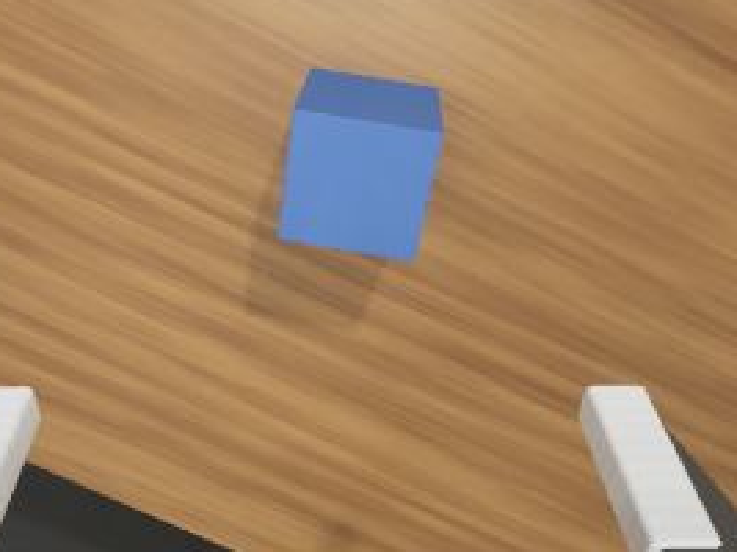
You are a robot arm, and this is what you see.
(1) From the viewpoint of this shot, is the block at <360, 164> under 80 millimeters away?
Solution: No
(2) Is the distance from the camera to the spot at pixel <500, 222> smaller than the distance from the camera to the spot at pixel <291, 230>?
Solution: No
(3) Find the distance between the spot at pixel <605, 194> and the camera. I need it in mm. Digits only.
Solution: 214
(4) Estimate depth: the spot at pixel <332, 404>. I need it in mm. Digits only.
Solution: 262
(5) which is deeper the spot at pixel <589, 70> or the spot at pixel <213, 340>
Solution: spot at pixel <213, 340>
(6) Please determine how far apart the block at <360, 164> and the spot at pixel <589, 70> are. I need it in mm. Digits only.
Solution: 70
